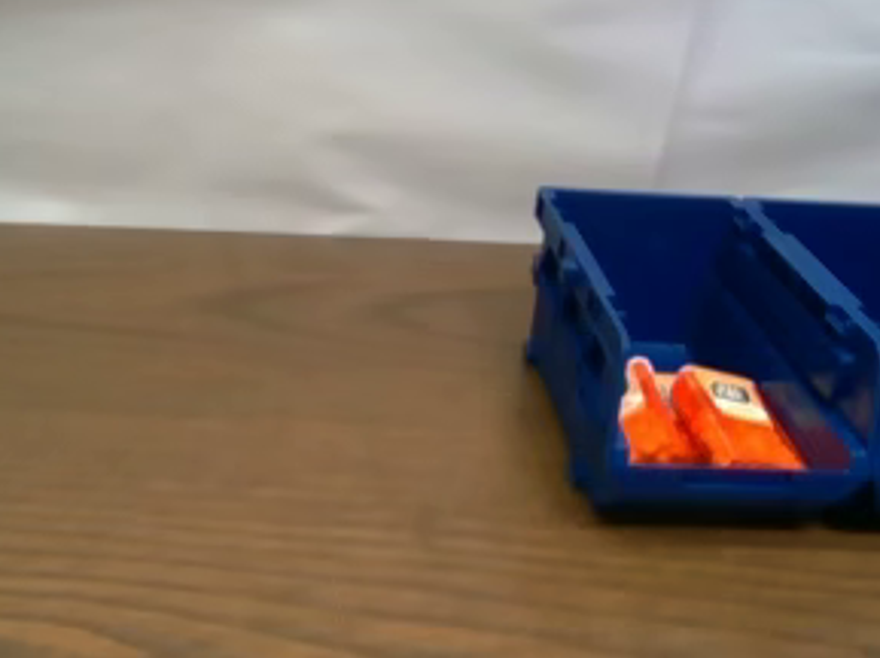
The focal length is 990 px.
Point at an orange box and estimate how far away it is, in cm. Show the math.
Position in the image: (741, 440)
Endpoints: (695, 367), (757, 468)
Apparent size = √((757 - 695)² + (468 - 367)²) = 119 px
Physical size ≈ 4.8 cm
Distance from the camera = focal length × physical size / apparent size = 990 × 4.8 / 119 = 39.9 cm
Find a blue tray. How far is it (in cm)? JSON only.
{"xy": [680, 284], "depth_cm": 47.3}
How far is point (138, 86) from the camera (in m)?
0.539
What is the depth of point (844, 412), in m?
0.366
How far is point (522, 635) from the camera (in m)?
0.336
